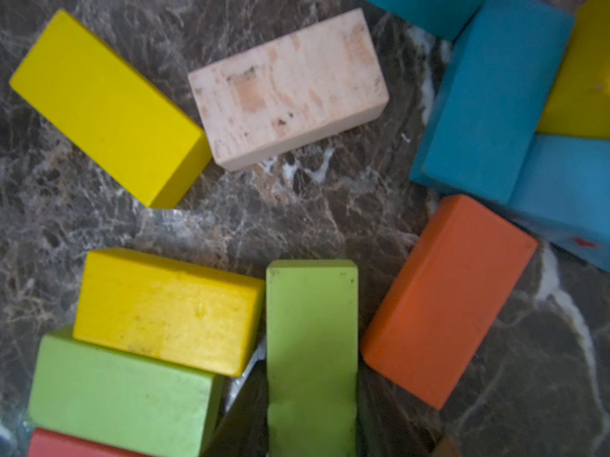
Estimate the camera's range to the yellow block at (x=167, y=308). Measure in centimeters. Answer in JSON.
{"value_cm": 8.7}

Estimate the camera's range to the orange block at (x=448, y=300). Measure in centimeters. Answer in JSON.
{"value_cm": 8.0}

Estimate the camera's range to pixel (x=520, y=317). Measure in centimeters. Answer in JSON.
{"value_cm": 9.3}

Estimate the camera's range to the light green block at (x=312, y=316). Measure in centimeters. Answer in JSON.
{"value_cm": 8.2}

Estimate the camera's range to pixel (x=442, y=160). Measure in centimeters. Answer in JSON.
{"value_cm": 8.0}

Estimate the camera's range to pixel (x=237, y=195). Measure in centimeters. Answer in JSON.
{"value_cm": 9.9}

